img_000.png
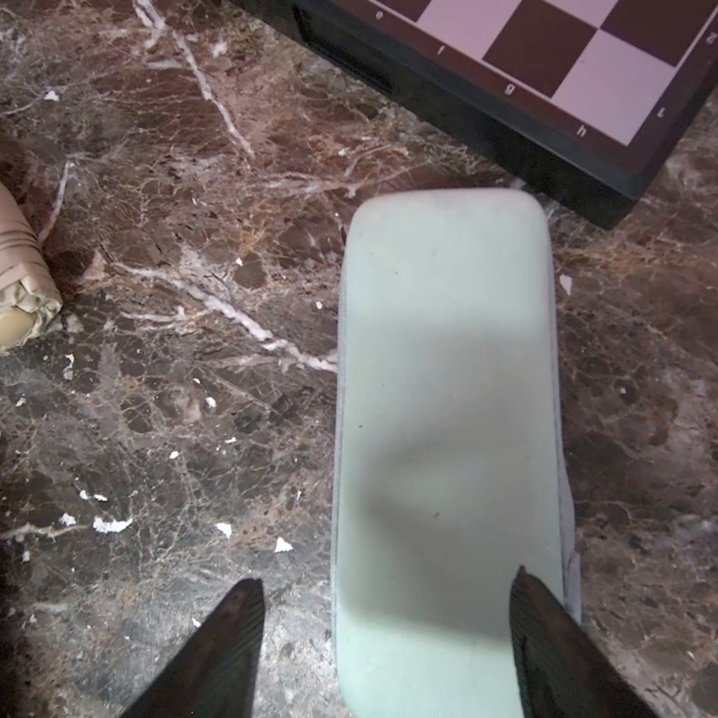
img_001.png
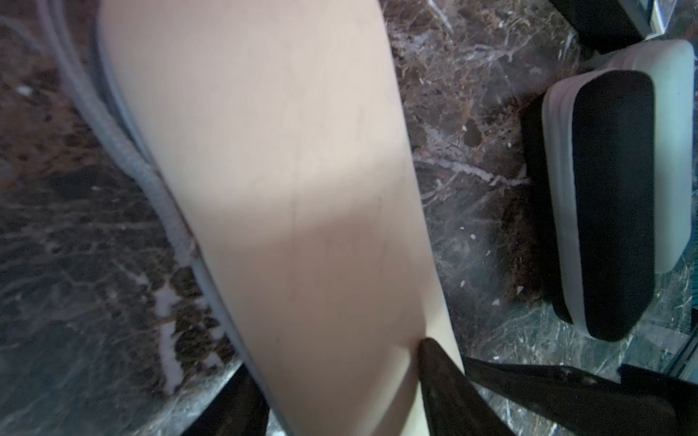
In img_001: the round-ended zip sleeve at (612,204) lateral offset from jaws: right: 168 mm
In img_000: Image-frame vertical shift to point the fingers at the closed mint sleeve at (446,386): up
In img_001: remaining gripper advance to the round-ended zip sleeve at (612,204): 75 mm
